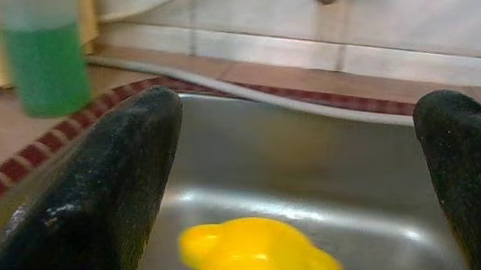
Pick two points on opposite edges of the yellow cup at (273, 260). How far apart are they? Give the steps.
Physical size ≈ 13.7 cm
Edges: (182, 260), (338, 260)
Size in the image = 338 − 182 = 156 px
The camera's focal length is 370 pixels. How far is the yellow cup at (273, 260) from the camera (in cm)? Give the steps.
Depth = focal length × physical size ÷ size in the image = 370 × 13.7 ÷ 156 = 32.5 cm
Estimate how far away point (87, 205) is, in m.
0.055
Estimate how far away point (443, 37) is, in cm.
42.0
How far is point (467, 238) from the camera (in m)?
0.076
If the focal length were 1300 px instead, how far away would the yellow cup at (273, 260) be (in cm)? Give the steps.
Depth = focal length × physical size ÷ size in the image = 1300 × 13.7 ÷ 156 = 114.2 cm
